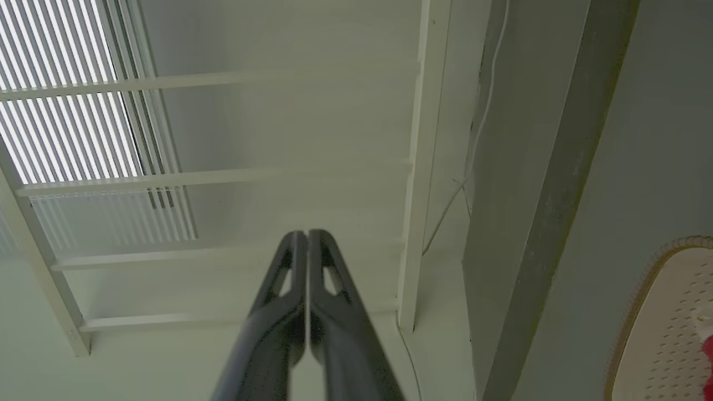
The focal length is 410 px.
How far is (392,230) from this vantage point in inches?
46.69

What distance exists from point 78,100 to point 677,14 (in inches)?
38.00

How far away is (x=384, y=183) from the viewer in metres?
1.127

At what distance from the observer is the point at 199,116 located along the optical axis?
3.227 ft

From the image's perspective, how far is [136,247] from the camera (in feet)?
3.330

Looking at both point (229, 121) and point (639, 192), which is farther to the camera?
point (229, 121)

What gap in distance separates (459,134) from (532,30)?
0.354m

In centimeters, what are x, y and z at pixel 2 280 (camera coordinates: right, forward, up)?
(-99.4, 100.8, -22.5)

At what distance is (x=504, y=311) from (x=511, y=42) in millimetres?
538

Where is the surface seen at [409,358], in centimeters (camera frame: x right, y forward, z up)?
(13.4, 106.3, -40.3)

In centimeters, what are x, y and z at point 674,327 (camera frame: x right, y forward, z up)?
(33.3, 47.1, -13.5)

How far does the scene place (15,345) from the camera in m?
0.952

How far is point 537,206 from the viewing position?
0.771 meters

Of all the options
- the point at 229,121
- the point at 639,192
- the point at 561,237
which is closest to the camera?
the point at 639,192

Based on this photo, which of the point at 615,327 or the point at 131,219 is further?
the point at 131,219

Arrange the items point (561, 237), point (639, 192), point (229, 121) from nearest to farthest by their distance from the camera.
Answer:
1. point (639, 192)
2. point (561, 237)
3. point (229, 121)

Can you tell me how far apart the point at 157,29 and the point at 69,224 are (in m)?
0.531

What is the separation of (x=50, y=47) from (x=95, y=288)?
2.015ft

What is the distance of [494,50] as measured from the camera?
0.903 m

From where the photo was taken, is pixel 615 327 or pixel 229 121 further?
pixel 229 121

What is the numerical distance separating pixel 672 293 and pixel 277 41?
0.825m

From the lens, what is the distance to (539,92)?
74.6 centimetres

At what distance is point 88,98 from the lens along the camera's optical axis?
0.747 meters
